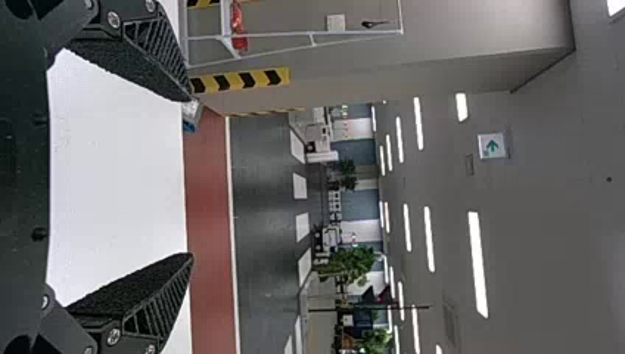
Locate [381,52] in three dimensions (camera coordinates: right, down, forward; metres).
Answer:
(0.437, -0.845, 2.189)

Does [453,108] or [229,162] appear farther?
[453,108]

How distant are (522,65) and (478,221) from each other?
6.931 ft

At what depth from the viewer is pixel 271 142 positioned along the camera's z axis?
5.27m

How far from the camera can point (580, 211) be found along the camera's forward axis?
2.12 meters

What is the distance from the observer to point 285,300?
527.9 centimetres

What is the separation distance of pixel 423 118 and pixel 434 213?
1.82 meters

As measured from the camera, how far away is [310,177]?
386.28 inches

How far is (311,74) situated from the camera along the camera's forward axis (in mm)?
2263

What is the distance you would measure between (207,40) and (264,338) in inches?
137.21

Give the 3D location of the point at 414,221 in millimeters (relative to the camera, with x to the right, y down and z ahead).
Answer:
(2387, 1134, 7821)

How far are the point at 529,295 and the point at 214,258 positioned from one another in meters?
2.81

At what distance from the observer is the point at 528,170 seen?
2698mm

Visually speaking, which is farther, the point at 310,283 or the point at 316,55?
the point at 310,283

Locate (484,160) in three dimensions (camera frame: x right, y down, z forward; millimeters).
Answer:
(1871, -175, 3573)

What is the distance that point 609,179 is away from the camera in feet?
6.13

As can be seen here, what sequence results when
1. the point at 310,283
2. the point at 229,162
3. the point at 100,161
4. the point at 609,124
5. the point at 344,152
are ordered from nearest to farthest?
the point at 100,161 → the point at 609,124 → the point at 229,162 → the point at 310,283 → the point at 344,152

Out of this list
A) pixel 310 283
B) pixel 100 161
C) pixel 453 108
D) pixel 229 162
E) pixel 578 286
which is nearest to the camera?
pixel 100 161

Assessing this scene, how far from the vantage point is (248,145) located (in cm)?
399.7

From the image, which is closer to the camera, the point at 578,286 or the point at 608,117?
the point at 608,117

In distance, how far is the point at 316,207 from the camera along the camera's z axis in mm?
10734

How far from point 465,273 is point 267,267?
109.01 inches

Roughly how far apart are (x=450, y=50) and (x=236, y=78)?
4.893 feet
